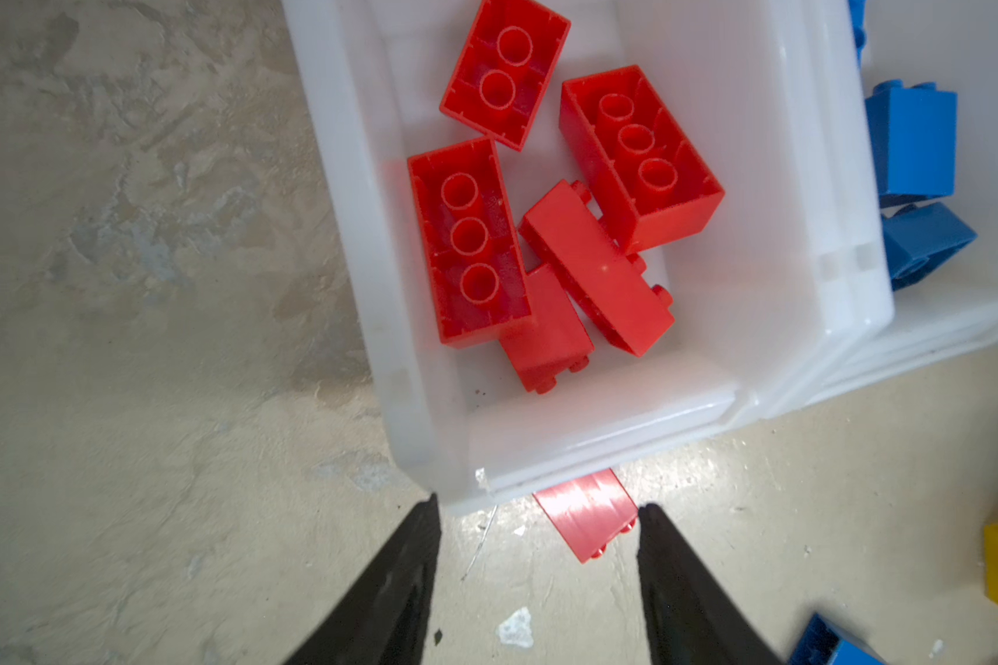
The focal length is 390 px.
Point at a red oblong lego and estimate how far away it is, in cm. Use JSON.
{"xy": [519, 34], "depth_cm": 14.2}
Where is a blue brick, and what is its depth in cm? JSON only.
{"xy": [911, 117], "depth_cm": 15.4}
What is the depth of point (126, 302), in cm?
15.0
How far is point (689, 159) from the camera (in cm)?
13.1
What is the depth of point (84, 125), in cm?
14.6
